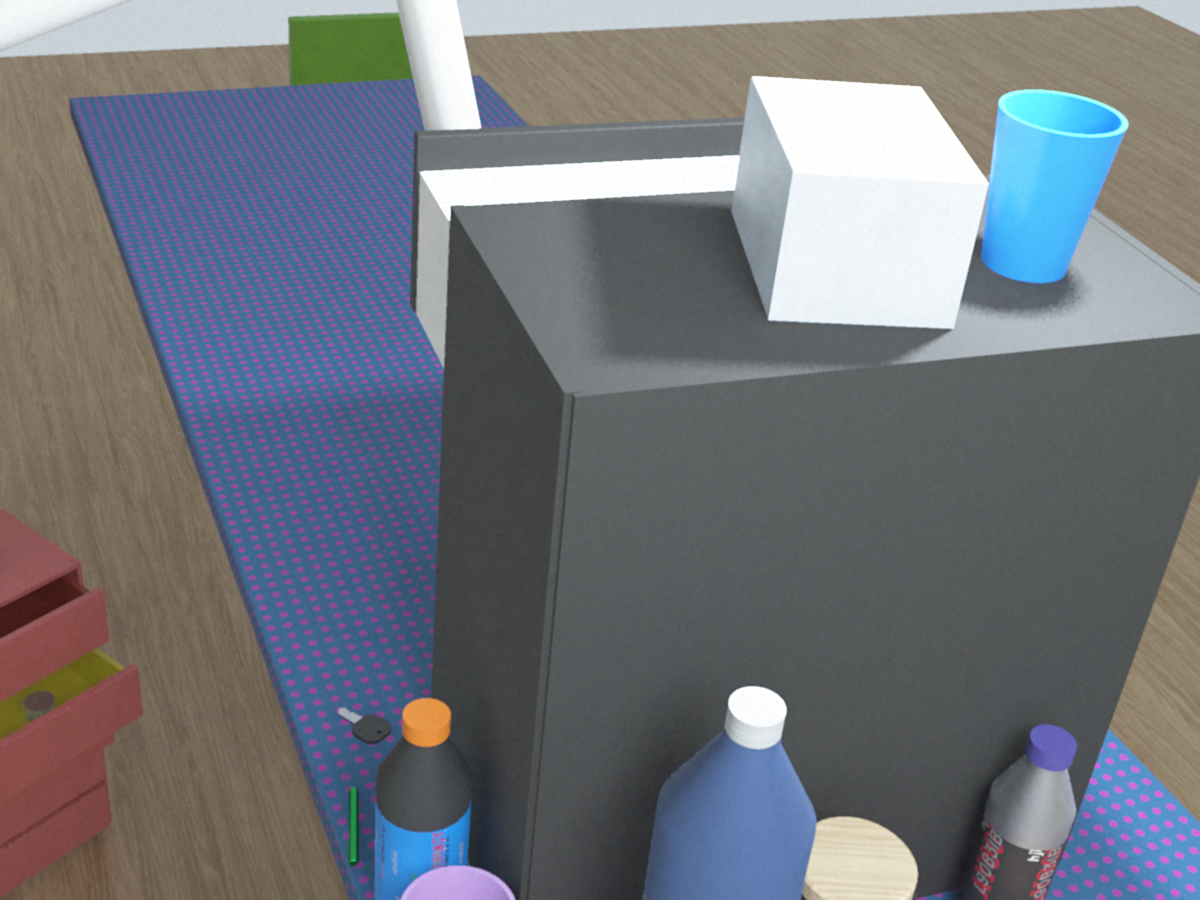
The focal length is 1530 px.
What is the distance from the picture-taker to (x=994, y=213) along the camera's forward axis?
91.9cm

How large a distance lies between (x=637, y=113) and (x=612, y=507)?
4.31 m

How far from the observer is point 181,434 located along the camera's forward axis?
10.389 ft

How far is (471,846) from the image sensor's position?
1084 mm

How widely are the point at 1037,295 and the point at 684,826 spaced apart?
37.5 centimetres

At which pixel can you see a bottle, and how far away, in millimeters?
[1024, 823], 1004 millimeters

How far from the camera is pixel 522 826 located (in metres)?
0.94

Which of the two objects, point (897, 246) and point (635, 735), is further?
point (635, 735)

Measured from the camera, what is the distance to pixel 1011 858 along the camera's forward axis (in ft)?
3.35

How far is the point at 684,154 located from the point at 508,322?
0.35 m

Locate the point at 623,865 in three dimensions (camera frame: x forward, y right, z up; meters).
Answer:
(0.977, 0.015, -0.265)

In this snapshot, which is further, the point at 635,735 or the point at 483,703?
the point at 483,703

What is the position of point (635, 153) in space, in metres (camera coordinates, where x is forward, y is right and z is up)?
(1.125, 0.026, 0.218)

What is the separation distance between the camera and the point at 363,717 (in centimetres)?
120.9

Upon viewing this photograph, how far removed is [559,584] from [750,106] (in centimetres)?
31.6

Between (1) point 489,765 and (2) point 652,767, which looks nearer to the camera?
(2) point 652,767

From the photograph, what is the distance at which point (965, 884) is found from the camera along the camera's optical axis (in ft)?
3.51

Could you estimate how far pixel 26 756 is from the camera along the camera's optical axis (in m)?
1.91
